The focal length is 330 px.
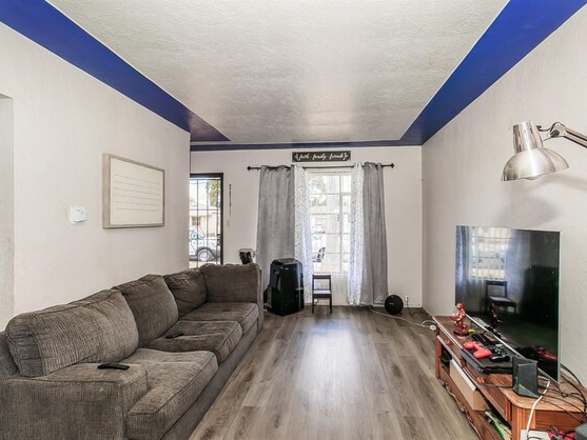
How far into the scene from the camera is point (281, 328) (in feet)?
13.8

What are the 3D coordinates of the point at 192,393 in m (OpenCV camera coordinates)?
(-0.62, 1.07, 2.05)

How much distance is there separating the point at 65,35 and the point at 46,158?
2.59 feet

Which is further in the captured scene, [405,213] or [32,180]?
[405,213]

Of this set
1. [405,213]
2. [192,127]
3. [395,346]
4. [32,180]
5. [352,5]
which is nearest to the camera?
[352,5]

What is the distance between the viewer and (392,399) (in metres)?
2.49

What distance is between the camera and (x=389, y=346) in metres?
3.52

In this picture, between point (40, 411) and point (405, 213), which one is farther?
point (405, 213)

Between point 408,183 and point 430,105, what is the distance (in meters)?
1.98

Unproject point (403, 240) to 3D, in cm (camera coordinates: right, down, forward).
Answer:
(174, 32, 509)

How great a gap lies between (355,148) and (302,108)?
199 cm

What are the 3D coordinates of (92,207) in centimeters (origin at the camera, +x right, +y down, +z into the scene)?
(-159, -10, 268)

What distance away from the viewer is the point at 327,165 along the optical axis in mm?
5214

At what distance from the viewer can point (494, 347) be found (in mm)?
2009

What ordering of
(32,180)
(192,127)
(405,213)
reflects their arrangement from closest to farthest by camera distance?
(32,180) → (192,127) → (405,213)

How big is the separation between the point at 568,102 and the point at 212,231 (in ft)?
15.7

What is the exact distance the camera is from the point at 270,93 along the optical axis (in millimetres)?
2949

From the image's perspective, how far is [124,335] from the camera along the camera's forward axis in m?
2.29

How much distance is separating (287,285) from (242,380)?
200 cm

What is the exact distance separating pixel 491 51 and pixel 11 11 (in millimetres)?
2854

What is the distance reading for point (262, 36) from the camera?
6.60ft

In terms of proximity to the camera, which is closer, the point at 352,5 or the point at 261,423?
the point at 352,5

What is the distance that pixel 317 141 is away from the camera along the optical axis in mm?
4812
